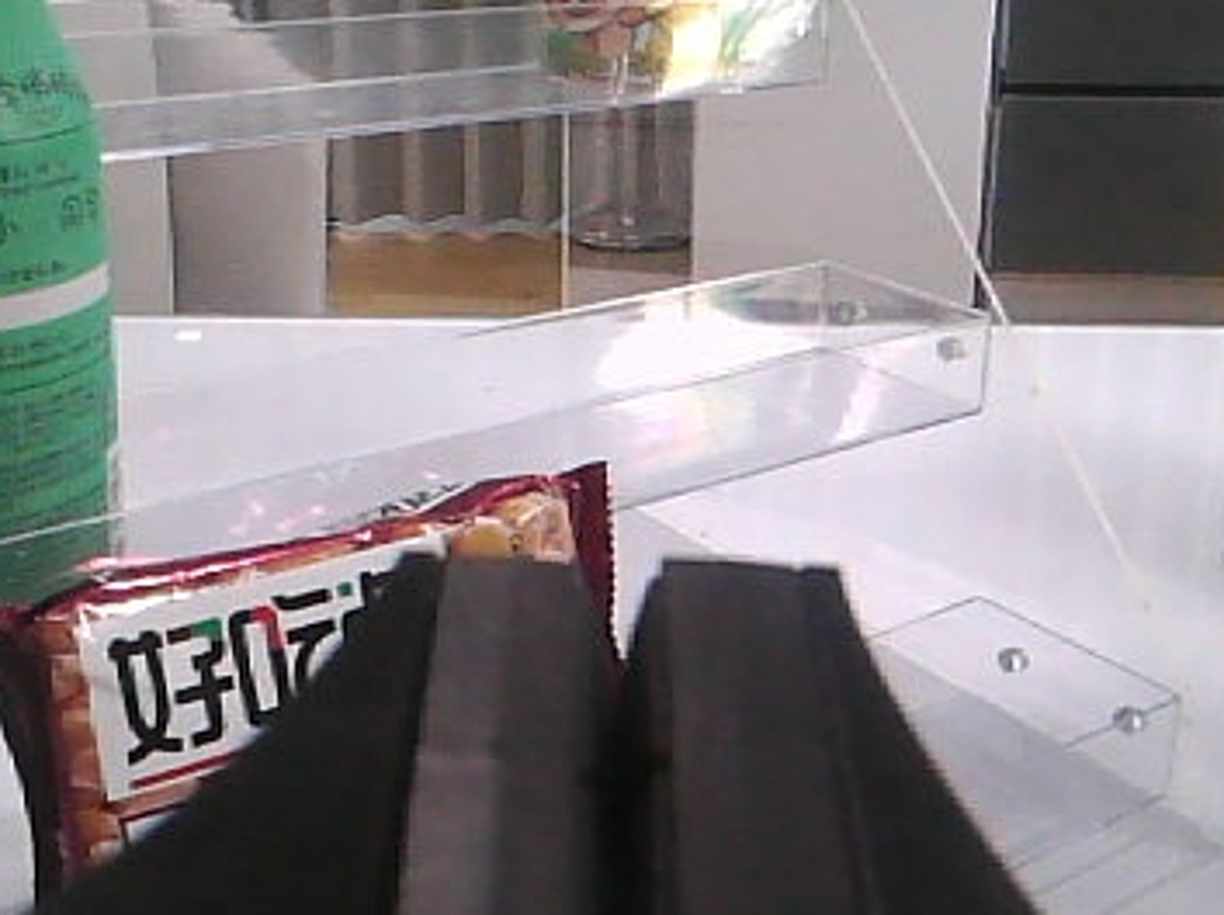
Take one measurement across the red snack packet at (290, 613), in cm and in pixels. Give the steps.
Real span ≈ 14.2 cm
Edges: (11, 754), (587, 465)
Span in pixels = √((587 - 11)² + (754 - 465)²) = 644 px
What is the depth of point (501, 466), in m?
0.416
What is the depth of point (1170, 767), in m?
0.505
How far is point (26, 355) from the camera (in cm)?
35.5
